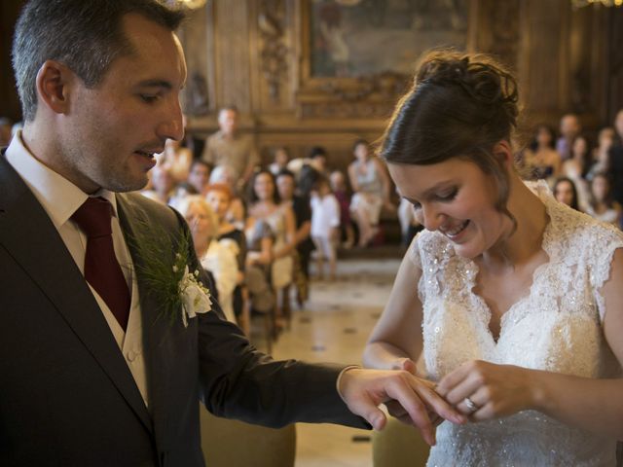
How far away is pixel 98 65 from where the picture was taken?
1.45m

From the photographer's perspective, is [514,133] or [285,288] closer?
[514,133]

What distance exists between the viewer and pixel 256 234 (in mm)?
6961

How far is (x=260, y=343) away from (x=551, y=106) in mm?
9032

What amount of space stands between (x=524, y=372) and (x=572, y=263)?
14.1 inches

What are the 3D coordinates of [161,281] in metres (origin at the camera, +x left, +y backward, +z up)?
(0.34, -1.63, -0.11)

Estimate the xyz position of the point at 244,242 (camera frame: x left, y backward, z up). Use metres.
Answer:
(0.56, -6.07, -0.08)

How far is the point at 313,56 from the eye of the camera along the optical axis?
13.6m

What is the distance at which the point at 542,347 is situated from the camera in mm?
1803

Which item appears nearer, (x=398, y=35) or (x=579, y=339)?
(x=579, y=339)

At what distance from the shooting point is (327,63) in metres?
13.6

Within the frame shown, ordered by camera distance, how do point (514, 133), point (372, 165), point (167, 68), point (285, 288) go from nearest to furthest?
1. point (167, 68)
2. point (514, 133)
3. point (285, 288)
4. point (372, 165)

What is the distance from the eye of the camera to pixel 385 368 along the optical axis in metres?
1.92

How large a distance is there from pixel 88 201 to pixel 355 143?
1155cm

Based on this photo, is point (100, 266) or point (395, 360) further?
point (395, 360)

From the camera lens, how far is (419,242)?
6.84 feet

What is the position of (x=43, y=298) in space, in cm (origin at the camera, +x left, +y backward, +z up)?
(51, -137, -12)

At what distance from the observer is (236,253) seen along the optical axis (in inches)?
223

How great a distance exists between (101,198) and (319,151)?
10.9m

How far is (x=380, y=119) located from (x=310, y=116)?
52.1 inches

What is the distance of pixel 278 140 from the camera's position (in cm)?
1374

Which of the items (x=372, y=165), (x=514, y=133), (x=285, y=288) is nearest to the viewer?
(x=514, y=133)

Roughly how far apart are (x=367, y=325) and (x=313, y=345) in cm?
89
